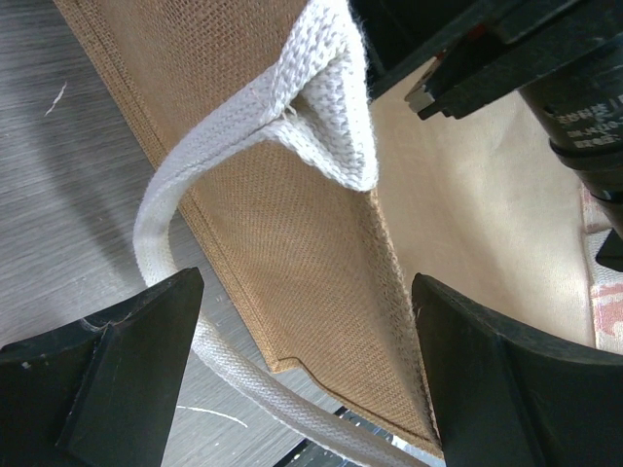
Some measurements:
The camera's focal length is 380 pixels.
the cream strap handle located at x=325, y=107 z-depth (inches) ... 3.7
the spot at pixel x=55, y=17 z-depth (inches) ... 9.2
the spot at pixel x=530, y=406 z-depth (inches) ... 2.8
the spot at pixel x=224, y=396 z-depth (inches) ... 13.5
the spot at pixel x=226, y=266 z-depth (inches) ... 12.6
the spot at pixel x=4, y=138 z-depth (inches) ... 8.9
